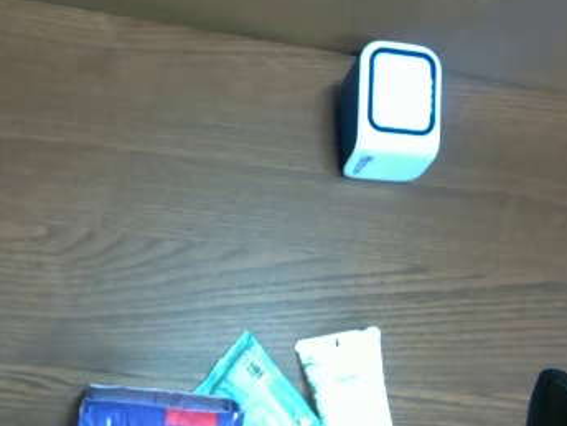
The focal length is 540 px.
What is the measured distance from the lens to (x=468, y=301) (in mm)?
566

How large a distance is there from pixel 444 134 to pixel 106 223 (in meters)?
0.396

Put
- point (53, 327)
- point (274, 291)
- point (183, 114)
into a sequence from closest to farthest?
point (53, 327)
point (274, 291)
point (183, 114)

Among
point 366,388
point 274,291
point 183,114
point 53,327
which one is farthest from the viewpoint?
point 183,114

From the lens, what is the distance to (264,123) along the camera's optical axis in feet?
1.896

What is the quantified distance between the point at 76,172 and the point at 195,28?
22.0 cm

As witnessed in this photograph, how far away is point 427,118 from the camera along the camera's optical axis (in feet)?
1.801

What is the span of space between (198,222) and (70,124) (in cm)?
16.1

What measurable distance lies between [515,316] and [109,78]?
48.9 centimetres

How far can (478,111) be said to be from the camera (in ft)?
2.189

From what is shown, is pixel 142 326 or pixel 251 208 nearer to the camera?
pixel 142 326

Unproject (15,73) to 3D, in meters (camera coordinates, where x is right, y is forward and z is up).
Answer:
(-0.271, 0.518, 0.141)

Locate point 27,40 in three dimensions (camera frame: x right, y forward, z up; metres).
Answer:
(-0.267, 0.534, 0.180)

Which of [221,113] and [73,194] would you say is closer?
[73,194]

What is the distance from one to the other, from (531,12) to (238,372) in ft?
1.587

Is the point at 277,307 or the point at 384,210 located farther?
the point at 384,210

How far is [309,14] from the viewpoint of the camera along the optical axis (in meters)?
0.591

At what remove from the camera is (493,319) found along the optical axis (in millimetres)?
567

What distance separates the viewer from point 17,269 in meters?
0.451

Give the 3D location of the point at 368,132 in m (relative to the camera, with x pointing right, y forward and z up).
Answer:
(0.082, 0.531, 0.078)

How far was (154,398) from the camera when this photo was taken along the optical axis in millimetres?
406

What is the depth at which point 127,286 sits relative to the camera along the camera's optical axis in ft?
1.552

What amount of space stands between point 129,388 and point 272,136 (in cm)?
29.3
